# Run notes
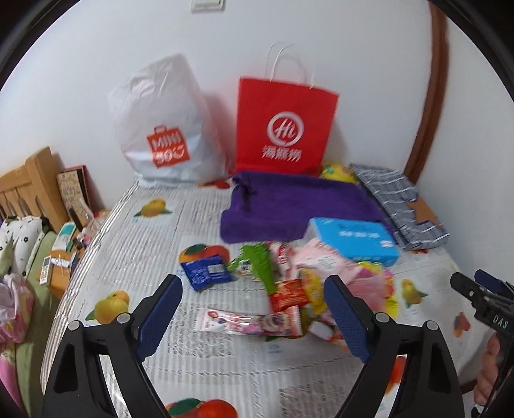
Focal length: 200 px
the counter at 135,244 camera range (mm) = 302
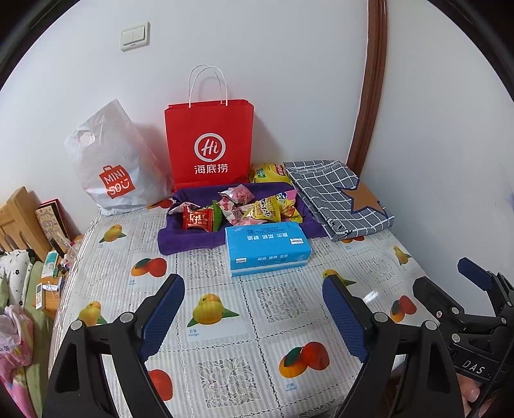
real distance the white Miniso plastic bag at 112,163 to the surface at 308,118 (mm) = 625
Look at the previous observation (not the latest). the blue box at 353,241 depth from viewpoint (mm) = 274
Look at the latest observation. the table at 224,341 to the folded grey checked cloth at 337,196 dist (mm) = 513
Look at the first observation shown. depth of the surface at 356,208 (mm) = 450
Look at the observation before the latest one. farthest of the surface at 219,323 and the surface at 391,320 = surface at 219,323
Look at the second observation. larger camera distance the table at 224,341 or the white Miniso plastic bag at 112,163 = white Miniso plastic bag
